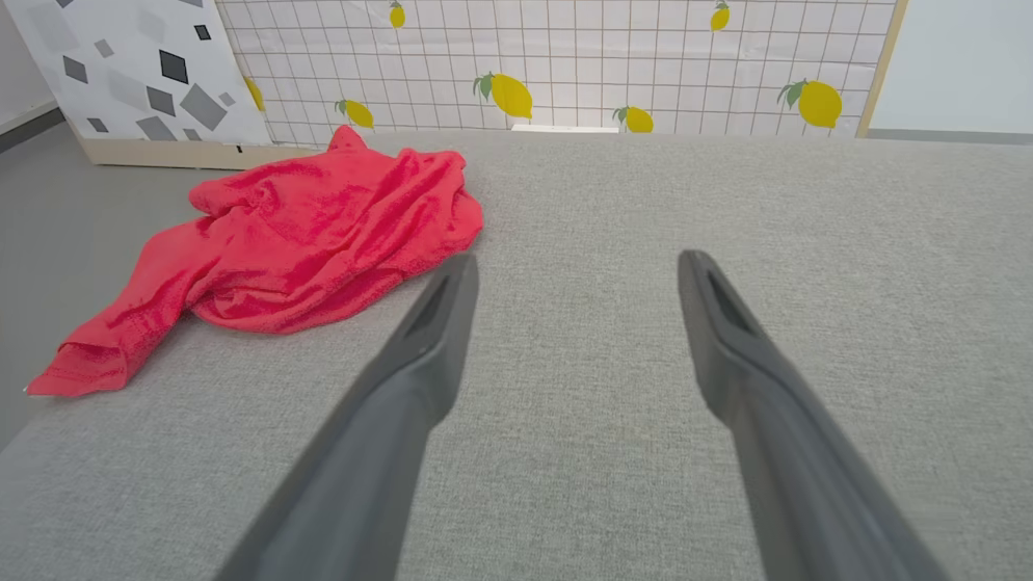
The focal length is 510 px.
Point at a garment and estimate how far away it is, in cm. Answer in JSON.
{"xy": [289, 234], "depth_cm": 30.9}
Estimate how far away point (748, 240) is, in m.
0.335
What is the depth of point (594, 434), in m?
0.234
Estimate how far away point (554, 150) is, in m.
0.470
